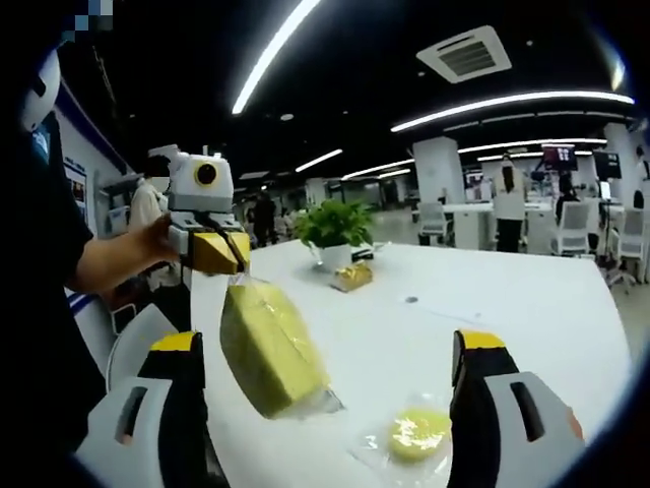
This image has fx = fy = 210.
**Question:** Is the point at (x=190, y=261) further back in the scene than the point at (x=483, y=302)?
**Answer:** no

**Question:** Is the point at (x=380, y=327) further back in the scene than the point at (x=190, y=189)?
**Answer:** yes

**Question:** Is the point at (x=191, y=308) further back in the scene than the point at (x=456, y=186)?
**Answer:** no

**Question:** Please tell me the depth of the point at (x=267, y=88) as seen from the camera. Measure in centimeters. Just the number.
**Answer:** 255.1

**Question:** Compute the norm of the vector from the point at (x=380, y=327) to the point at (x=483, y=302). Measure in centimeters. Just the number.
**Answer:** 31.4

